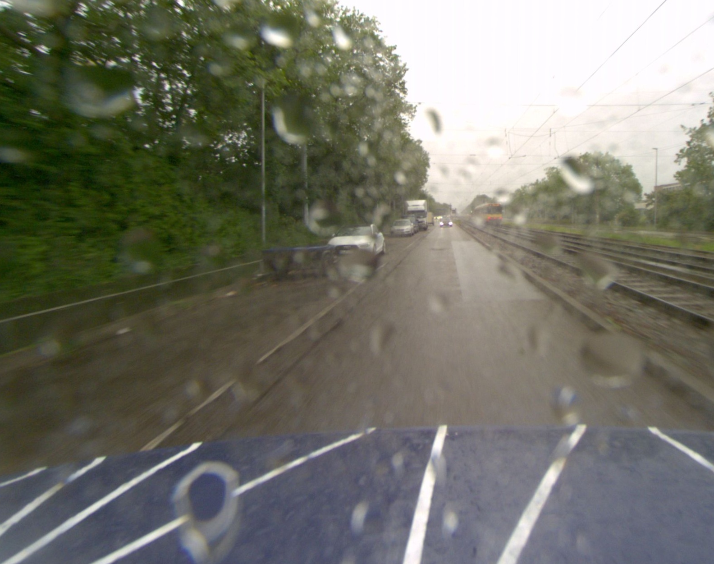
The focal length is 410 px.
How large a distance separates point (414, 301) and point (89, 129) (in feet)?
32.7

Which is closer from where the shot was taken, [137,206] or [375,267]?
[137,206]

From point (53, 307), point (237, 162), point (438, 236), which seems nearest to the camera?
point (53, 307)

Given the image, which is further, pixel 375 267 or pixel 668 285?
pixel 375 267

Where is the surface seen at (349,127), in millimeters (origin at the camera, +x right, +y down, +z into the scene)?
(-446, -11646, 30436)

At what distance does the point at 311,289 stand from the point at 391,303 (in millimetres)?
3015

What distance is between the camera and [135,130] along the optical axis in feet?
51.4

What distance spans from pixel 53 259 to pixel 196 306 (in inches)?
138

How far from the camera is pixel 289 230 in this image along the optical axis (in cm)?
2381

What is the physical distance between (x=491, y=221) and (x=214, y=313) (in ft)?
189

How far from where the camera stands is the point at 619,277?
9.81 m

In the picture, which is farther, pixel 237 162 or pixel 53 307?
pixel 237 162

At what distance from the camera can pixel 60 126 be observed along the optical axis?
33.6 ft

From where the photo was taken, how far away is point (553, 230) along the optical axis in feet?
113

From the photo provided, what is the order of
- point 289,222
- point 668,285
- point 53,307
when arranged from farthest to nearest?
point 289,222, point 53,307, point 668,285

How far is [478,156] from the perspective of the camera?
26.6 meters

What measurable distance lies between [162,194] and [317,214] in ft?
61.7

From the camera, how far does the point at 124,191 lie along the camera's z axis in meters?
12.2

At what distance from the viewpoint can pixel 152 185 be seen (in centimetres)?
1406

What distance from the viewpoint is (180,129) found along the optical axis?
18.4m

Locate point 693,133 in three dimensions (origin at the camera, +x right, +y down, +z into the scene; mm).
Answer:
(34008, -14701, 34042)

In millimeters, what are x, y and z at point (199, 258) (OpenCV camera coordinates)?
(-5048, -904, 15269)

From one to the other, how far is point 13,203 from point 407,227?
2618 centimetres
